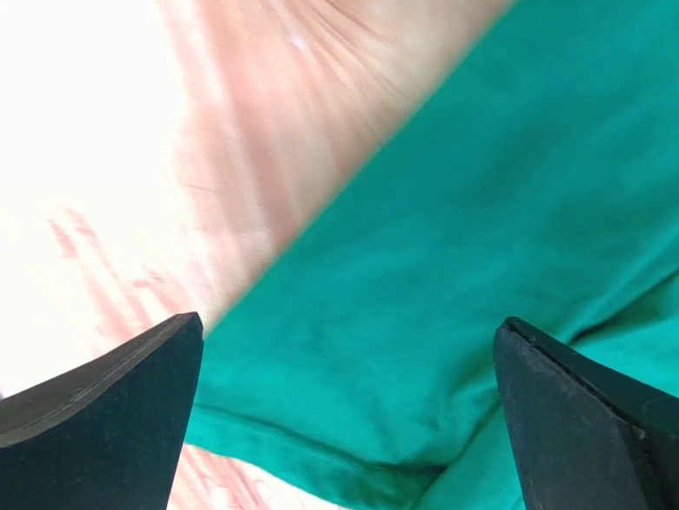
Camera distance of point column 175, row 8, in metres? 0.139 m
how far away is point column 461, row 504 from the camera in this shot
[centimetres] 25.2 cm
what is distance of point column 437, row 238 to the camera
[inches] 7.2 in
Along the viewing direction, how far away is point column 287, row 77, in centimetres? 15.1 cm
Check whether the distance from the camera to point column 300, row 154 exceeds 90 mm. yes
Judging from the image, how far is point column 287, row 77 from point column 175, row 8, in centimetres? 3.2 cm
